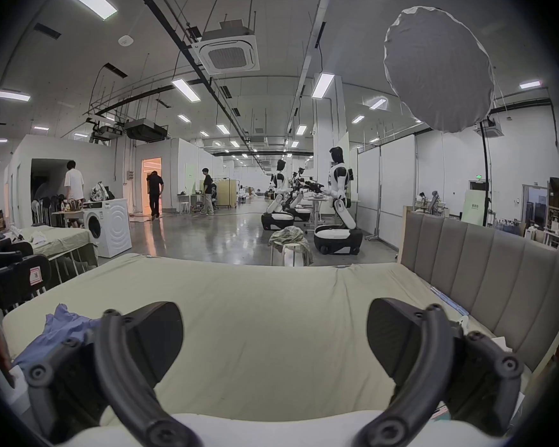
Operator: For the point at <387, 230> and the point at <178, 188>, whose distance to the camera is larger? Answer in a sentence.
Robot: Comparing how far the point at <387, 230> and the point at <178, 188> are from the camera, the farther is the point at <178, 188>.
Operator: Find the distance between the point at <387, 230> and the point at <192, 310>. Answer in a sentence.
Robot: Between the point at <387, 230> and the point at <192, 310>, the distance is 3.11m.
Operator: How much distance separates the camera from the point at <215, 68>? Answer in a sentence.
Robot: In this image, the depth of the point at <215, 68> is roughly 2.23m.
Operator: How much distance separates the camera from the point at <373, 189>? Answer in a sentence.
Robot: The range from the camera to the point at <373, 189> is 3.19m.
Operator: Give an estimate of the distance between the point at <289, 142> and the point at <383, 175>. Answer in a sentence.
Robot: Going straight from the point at <289, 142> to the point at <383, 175> covers 4.08m.
Operator: Where along the depth axis is the point at <192, 310>, counting from the camera? Answer in a sentence.
Robot: The point at <192, 310> is at a depth of 0.58m.
